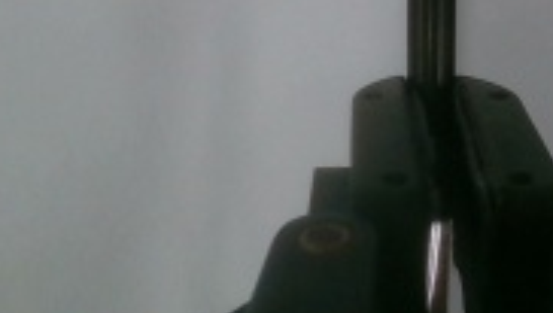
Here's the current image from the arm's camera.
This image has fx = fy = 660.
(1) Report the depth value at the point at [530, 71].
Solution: 17.6 cm
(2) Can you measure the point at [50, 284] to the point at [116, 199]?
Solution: 2.7 cm
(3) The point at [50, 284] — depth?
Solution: 18.3 cm
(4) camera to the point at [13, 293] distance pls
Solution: 18.3 cm
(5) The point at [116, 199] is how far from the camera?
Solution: 18.1 cm
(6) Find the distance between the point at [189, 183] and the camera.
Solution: 18.0 cm
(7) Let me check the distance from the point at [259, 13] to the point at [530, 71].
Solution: 7.7 cm
